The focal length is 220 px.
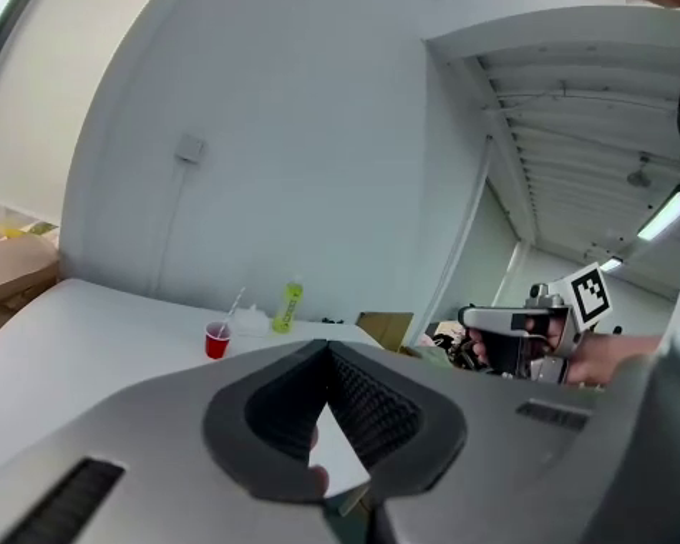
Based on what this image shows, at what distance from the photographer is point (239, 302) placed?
81.3cm

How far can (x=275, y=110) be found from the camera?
598 millimetres

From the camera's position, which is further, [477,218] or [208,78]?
[477,218]

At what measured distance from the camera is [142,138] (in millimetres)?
407

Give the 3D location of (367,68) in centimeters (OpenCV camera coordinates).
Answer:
(13.4, -88.7, 70.0)

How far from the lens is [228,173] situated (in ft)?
1.99

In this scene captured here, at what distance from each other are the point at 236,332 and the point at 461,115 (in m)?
1.86

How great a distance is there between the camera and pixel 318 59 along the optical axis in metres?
0.58

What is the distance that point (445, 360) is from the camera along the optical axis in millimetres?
1522

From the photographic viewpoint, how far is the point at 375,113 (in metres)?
0.82

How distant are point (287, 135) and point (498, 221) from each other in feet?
11.58

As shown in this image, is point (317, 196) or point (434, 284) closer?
point (317, 196)

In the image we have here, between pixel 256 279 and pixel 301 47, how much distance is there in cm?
91.3

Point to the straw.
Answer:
(229, 315)

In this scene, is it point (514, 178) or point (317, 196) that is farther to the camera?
point (514, 178)

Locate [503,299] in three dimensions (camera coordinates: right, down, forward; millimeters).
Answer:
(3725, 729, 4378)

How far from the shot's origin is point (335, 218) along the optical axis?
92.5 centimetres

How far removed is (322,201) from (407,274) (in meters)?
0.84
